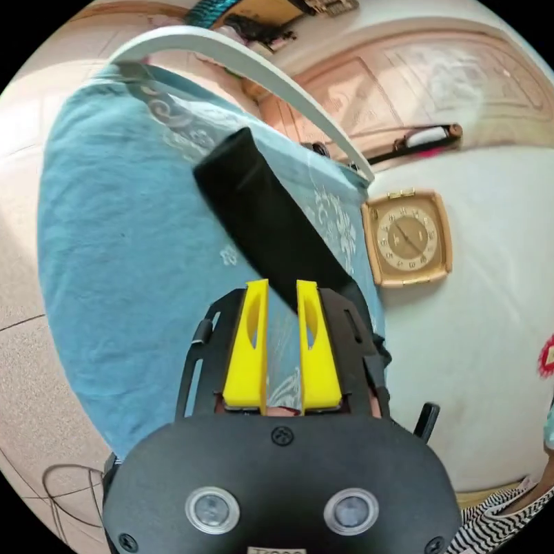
depth of the surface at (312, 457):
3.8 centimetres
range to the surface at (167, 270):
16.0 centimetres
closest between the surface at (238, 457) and the surface at (158, 255):
The surface at (238, 457)
closest between the surface at (344, 448) and the surface at (326, 383):
The surface at (344, 448)
camera depth of the surface at (191, 163):
18.6 centimetres
